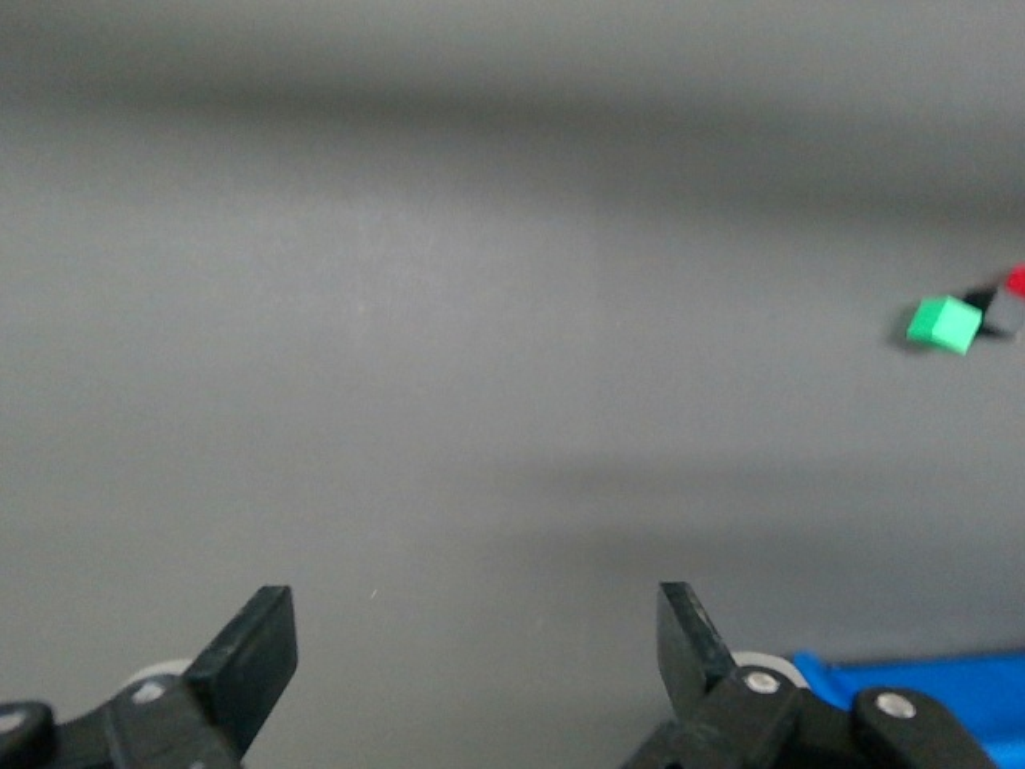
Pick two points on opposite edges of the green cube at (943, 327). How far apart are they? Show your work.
True size ≈ 4.3 cm
Edge pixels: (937, 346), (953, 298)
Apparent size = √((953 - 937)² + (346 - 298)²) = 51 px
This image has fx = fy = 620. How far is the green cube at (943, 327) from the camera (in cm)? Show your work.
Distance = focal length · true size / apparent size = 620 · 4.3 / 51 = 52.3 cm
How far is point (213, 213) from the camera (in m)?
0.548
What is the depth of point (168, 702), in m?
0.102
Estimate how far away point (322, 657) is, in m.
0.592
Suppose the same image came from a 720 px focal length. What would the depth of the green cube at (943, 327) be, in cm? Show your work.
Distance = focal length · true size / apparent size = 720 · 4.3 / 51 = 60.7 cm
